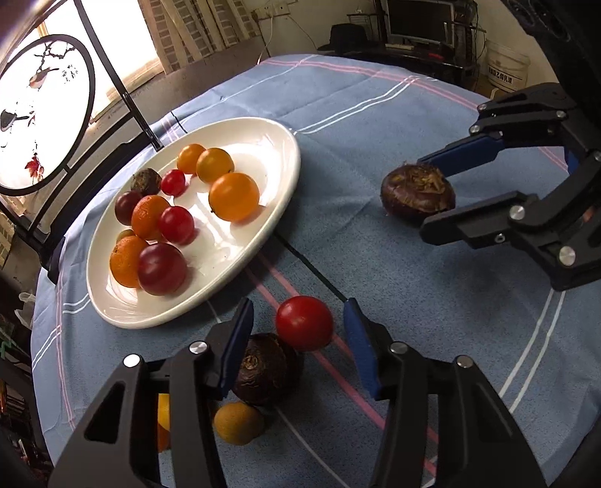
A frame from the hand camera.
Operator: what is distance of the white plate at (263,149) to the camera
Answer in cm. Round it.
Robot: 22 cm from the camera.
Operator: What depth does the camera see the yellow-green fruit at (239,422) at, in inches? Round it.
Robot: Roughly 4 in.
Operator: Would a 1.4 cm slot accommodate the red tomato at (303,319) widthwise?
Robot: No
